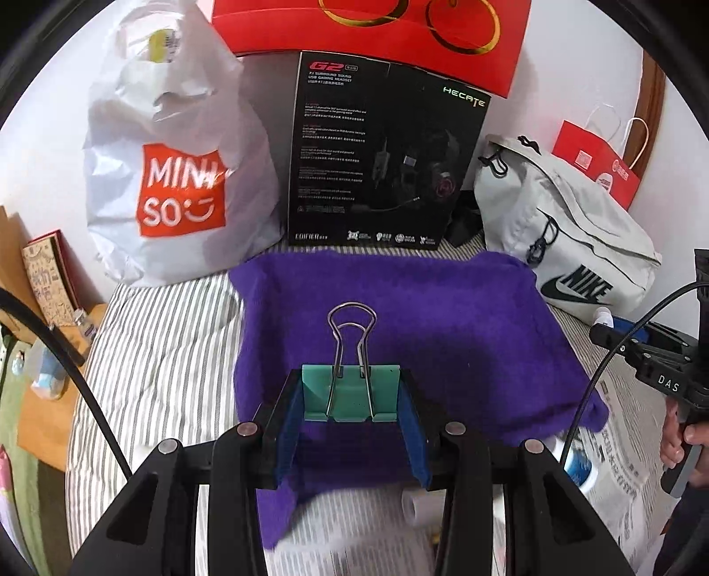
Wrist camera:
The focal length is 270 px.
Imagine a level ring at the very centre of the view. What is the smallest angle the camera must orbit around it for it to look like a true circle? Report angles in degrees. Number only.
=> 47
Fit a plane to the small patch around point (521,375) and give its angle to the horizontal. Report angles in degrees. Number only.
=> 0
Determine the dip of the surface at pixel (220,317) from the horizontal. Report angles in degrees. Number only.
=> 0
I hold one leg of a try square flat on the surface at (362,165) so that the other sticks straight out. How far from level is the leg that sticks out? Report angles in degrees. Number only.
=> 0
